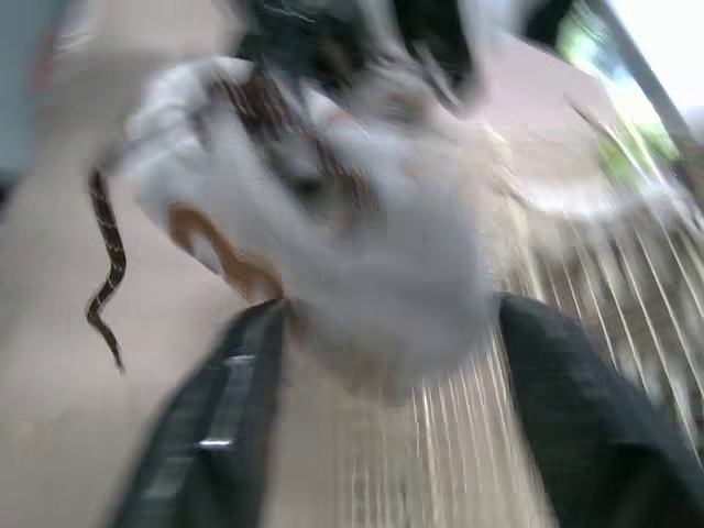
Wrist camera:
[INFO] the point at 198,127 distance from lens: 4.6 in.
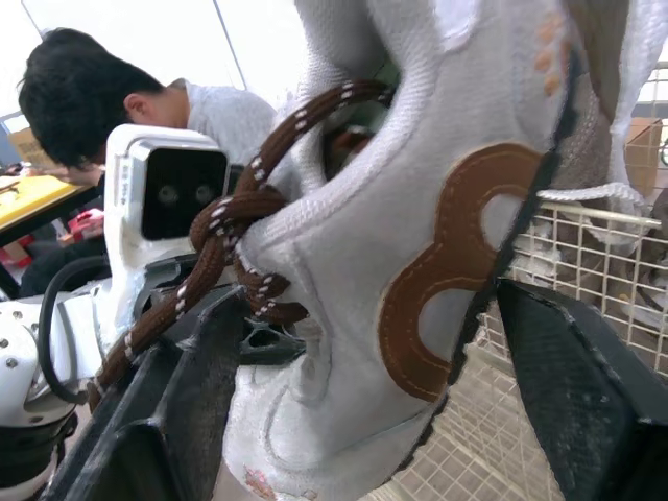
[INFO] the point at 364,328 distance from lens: 3.3 in.
